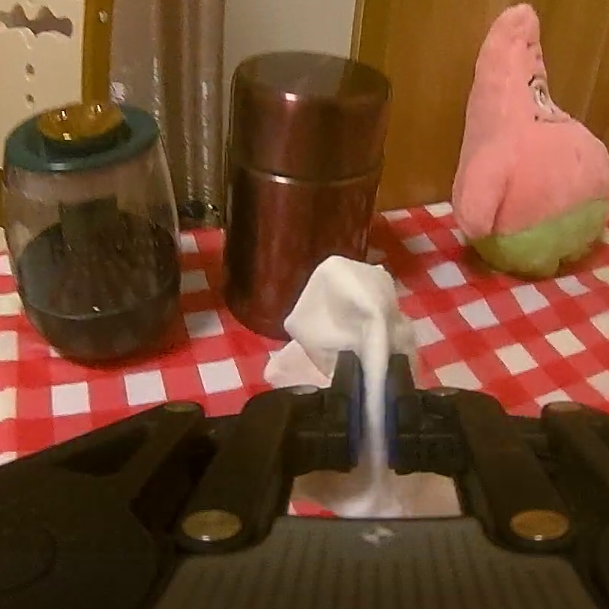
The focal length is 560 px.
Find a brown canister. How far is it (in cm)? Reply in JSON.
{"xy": [310, 115], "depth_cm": 34.1}
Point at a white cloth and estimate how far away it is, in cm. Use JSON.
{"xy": [347, 308], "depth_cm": 14.2}
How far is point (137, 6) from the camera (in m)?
1.107
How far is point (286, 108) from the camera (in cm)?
33.6
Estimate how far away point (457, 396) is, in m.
0.100
